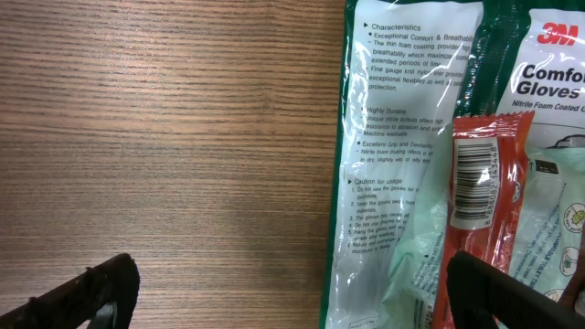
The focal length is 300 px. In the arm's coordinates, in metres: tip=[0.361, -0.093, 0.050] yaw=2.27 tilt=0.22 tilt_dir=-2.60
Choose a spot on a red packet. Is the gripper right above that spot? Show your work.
Red packet: at (490, 160)
Spot straight below the gripper: (287, 202)
Offset right in the image ≈ 0.068 m
Offset up in the image ≈ 0.034 m
Image right, in the arm's axes = (cos(yaw), sin(yaw)) = (cos(2.27), sin(2.27)) = (-0.644, 0.765)
Image up, in the arm's axes = (-sin(yaw), cos(yaw)) = (-0.765, -0.644)
Move = offset right * image right + offset up * image up = 0.068 * (-0.644, 0.765) + 0.034 * (-0.765, -0.644) = (-0.070, 0.030) m
Goal = tip + move = (0.361, -0.093) + (-0.070, 0.030) = (0.291, -0.063) m
Length of the move = sqrt((-0.070)^2 + 0.030^2) = 0.076 m
Lined up (within 0.02 m)? 0.076 >= 0.02, so no
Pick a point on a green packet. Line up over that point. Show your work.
Green packet: at (543, 265)
Spot straight below the gripper: (287, 202)
Offset right in the image ≈ 0.110 m
Offset up in the image ≈ -0.015 m
Image right, in the arm's axes = (cos(yaw), sin(yaw)) = (cos(2.27), sin(2.27)) = (-0.644, 0.765)
Image up, in the arm's axes = (-sin(yaw), cos(yaw)) = (-0.765, -0.644)
Move = offset right * image right + offset up * image up = 0.110 * (-0.644, 0.765) + (-0.015) * (-0.765, -0.644) = (-0.059, 0.094) m
Goal = tip + move = (0.361, -0.093) + (-0.059, 0.094) = (0.302, 0.001) m
Length of the move = sqrt((-0.059)^2 + 0.094^2) = 0.111 m
Lined up before moving (within 0.02 m)? 0.111 >= 0.02, so no
